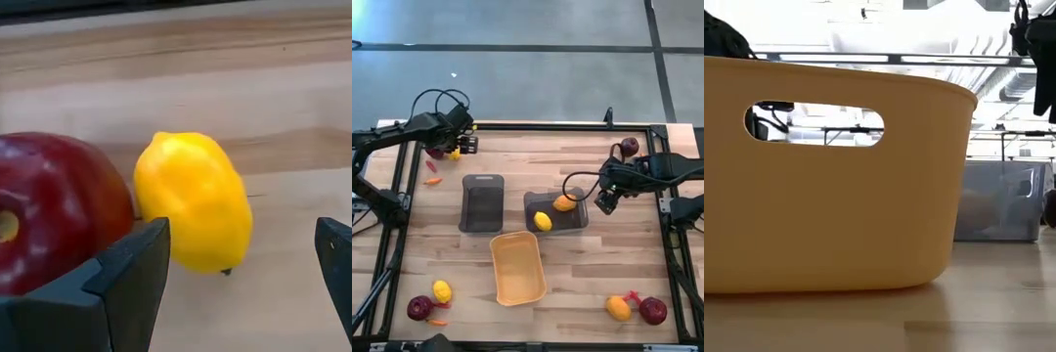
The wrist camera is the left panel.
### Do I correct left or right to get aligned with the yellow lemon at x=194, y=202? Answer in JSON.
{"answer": "left"}

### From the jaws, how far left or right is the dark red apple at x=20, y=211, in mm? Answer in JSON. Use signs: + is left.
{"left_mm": 73}

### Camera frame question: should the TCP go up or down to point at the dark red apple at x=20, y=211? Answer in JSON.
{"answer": "up"}

